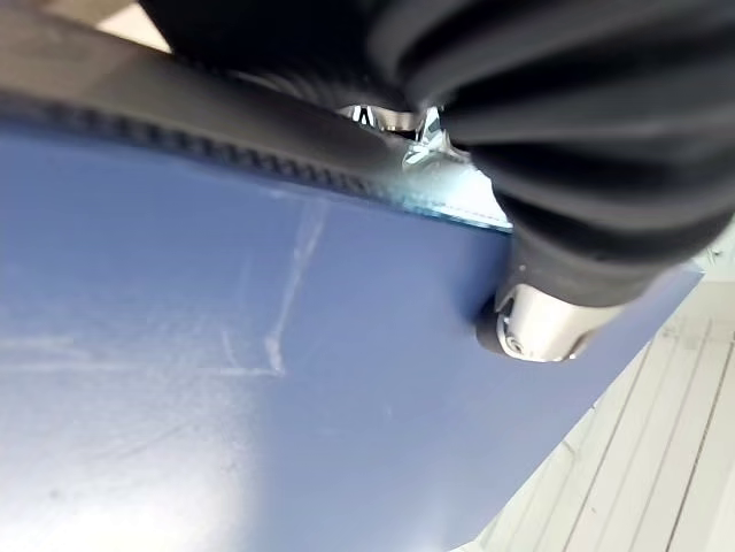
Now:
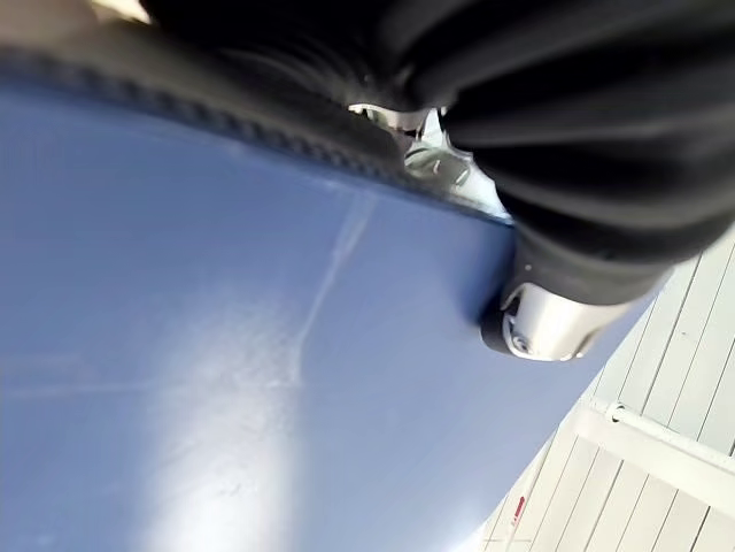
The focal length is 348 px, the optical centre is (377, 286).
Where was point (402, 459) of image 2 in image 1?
out of view
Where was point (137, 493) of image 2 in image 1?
out of view
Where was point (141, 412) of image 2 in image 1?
out of view
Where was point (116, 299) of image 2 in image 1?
out of view
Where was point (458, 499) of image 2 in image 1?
out of view
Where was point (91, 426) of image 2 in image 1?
out of view
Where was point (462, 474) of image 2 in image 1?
out of view
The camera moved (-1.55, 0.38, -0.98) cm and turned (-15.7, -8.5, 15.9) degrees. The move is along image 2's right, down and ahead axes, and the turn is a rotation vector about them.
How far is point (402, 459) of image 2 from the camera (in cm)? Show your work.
Match in image 1: out of view, so can't triangulate
Estimated depth ≈ 11.9 cm
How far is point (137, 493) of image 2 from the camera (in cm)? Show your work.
Match in image 1: out of view, so can't triangulate
Estimated depth ≈ 7.1 cm
